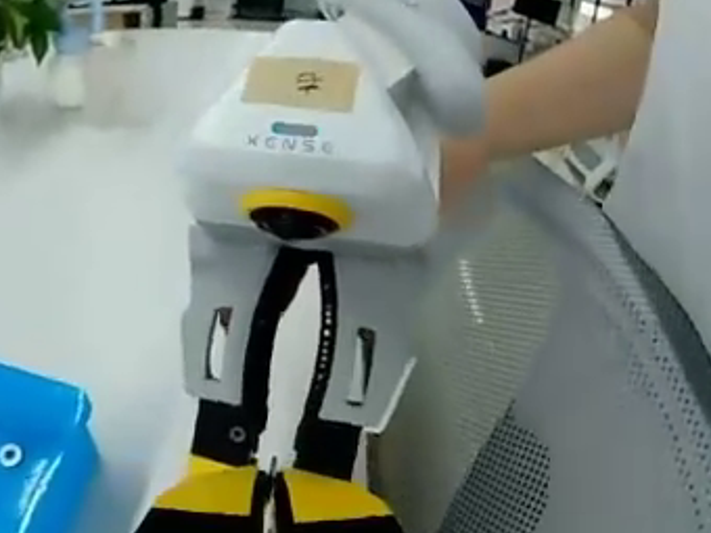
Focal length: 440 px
Looking at point 203,331 and point 640,322, the one further back is point 640,322.
Looking at point 574,13 and point 528,337, the one further back is point 574,13.
Looking at point 333,481 and point 431,341, the one further back is point 431,341.
Looking through the camera, point 628,270 is about 20.0 cm away.
In the real scene, point 628,270 and point 528,337 are separated by 7.7 cm, point to point.
